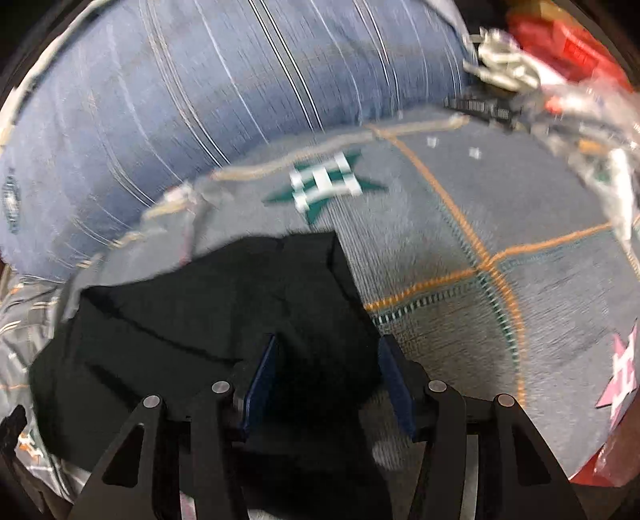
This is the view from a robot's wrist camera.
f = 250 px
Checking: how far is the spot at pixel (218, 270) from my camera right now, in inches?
Approximately 7.4 in.

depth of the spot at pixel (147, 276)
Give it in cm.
Approximately 23.0 cm.

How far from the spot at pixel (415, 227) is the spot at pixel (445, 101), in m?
Approximately 0.319 m.

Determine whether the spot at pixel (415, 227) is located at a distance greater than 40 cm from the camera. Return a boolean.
False

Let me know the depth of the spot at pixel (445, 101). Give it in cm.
Approximately 30.6 cm.

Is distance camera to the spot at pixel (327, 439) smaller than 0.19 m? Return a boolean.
True

